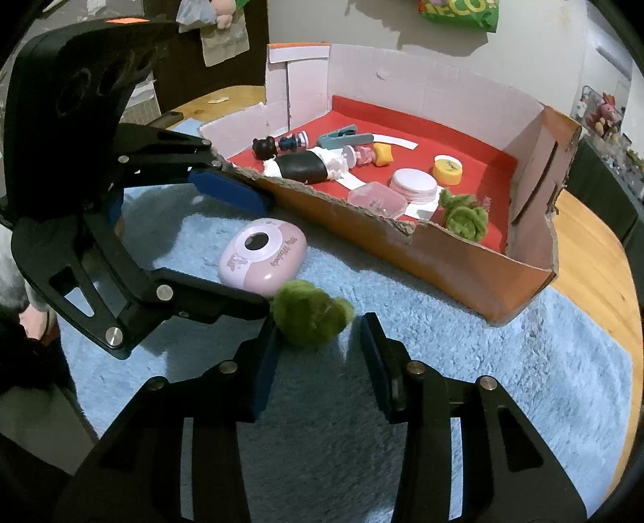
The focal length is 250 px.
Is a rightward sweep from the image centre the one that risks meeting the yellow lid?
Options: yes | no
yes
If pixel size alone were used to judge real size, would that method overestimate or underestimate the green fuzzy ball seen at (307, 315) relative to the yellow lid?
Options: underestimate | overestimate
overestimate
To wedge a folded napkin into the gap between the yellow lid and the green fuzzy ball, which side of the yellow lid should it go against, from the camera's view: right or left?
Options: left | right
left
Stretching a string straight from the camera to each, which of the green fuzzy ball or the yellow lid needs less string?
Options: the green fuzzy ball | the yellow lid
the green fuzzy ball
